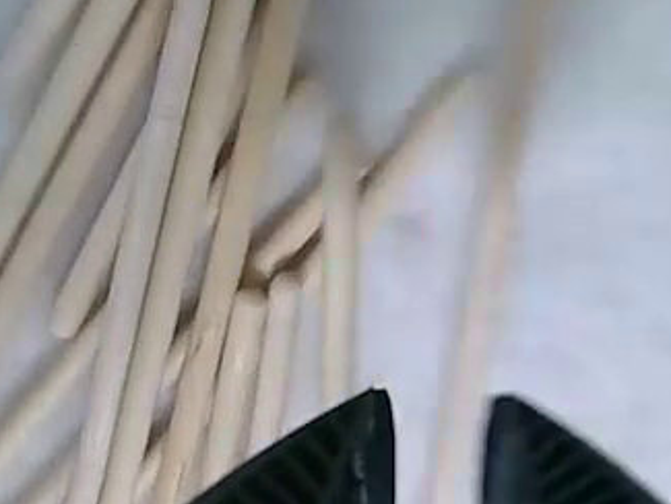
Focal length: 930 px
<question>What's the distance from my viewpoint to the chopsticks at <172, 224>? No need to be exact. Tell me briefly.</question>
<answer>161 millimeters or so.</answer>
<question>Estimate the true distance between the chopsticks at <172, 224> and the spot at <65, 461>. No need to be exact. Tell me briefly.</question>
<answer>Looks like 50 millimeters.</answer>
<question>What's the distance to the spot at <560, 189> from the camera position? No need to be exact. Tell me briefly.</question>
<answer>Close to 155 millimeters.</answer>
